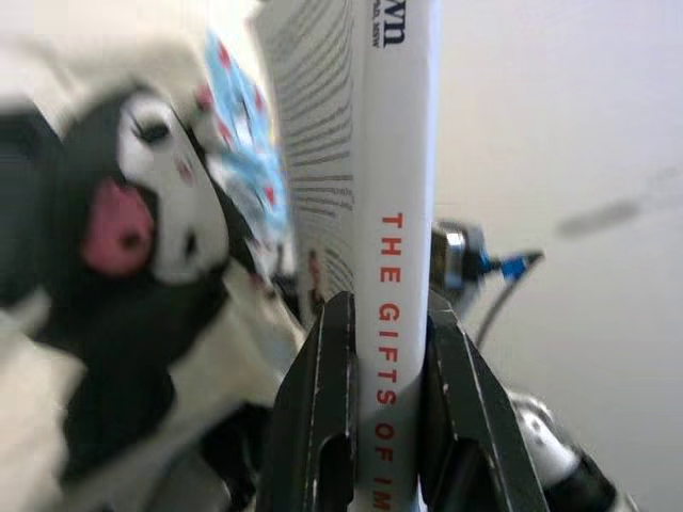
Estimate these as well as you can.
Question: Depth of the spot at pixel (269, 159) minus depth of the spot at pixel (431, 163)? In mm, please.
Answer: 229 mm behind.

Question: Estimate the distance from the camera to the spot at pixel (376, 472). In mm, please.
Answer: 76 mm, roughly.

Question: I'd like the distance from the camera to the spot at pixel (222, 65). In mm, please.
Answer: I'd say 273 mm.

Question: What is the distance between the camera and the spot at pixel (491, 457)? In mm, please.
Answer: Maybe 60 mm.

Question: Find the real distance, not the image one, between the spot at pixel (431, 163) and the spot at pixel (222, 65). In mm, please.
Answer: It comes to 252 mm.

